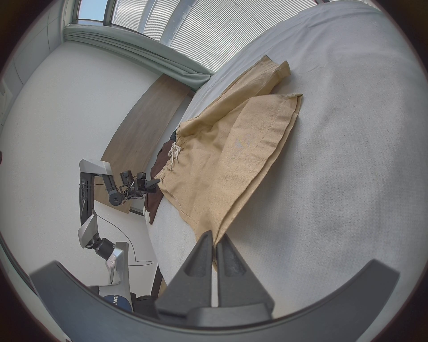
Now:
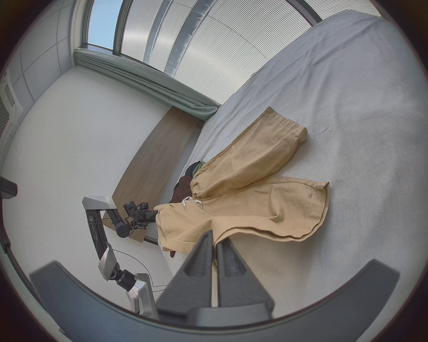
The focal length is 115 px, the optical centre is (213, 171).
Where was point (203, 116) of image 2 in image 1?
[195, 84]
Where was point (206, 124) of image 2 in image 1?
[198, 91]
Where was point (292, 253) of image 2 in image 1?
[273, 205]
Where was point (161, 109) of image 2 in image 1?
[150, 77]
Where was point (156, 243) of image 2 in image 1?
[141, 214]
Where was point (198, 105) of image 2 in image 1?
[190, 73]
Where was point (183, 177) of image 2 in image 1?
[167, 142]
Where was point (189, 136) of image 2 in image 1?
[178, 105]
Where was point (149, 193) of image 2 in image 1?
[134, 162]
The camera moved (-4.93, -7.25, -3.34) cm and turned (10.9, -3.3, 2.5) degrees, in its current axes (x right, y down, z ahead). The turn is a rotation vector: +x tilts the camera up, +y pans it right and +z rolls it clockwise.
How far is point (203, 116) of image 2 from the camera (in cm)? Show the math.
Match in image 1: (195, 84)
Lens distortion: too large to triangulate
Depth ≈ 128.1 cm
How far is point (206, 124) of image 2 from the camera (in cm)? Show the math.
Match in image 1: (198, 91)
Lens distortion: too large to triangulate
Depth ≈ 124.0 cm
